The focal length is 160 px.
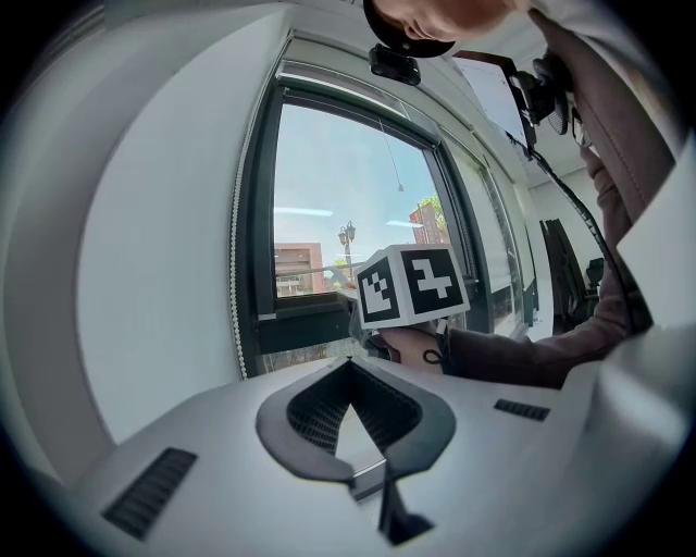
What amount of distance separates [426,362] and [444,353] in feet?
0.073

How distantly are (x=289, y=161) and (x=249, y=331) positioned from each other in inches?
17.38

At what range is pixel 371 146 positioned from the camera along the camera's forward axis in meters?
0.544

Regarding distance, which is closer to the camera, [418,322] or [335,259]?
[418,322]

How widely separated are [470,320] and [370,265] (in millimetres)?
801

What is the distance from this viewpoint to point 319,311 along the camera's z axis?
322 mm

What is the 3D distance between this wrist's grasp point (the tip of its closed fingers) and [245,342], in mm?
208

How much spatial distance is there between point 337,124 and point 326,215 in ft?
1.357

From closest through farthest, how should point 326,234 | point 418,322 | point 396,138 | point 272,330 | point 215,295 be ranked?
point 418,322 < point 215,295 < point 272,330 < point 326,234 < point 396,138

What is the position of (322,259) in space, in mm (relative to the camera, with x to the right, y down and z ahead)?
(-63, -44, 405)

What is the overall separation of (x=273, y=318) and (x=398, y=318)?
9.33 inches

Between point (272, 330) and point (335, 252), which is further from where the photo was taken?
point (335, 252)

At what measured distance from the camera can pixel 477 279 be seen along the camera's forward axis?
2.082 ft

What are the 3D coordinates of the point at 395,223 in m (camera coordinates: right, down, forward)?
(0.167, -0.187, 0.548)

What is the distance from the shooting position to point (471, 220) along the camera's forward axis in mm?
640

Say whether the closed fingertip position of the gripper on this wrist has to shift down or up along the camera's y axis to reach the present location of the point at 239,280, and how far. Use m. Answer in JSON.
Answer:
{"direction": "up", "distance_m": 0.048}

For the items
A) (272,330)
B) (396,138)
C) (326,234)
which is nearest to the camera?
(272,330)

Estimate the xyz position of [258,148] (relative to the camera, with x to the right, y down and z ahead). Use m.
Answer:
(-0.204, -0.295, 0.292)

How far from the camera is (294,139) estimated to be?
407mm

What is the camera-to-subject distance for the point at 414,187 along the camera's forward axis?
632 millimetres

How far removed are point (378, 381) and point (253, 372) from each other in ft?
0.811

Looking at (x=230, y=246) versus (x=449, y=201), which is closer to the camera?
(x=230, y=246)

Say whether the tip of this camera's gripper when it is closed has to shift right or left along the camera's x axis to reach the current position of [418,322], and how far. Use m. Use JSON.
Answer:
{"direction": "right", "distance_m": 0.045}

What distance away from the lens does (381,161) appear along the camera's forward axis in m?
0.557

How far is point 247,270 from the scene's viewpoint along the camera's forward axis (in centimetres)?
25.1

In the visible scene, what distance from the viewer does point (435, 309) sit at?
0.392 feet

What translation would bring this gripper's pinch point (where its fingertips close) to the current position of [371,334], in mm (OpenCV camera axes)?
(19, 11, 67)
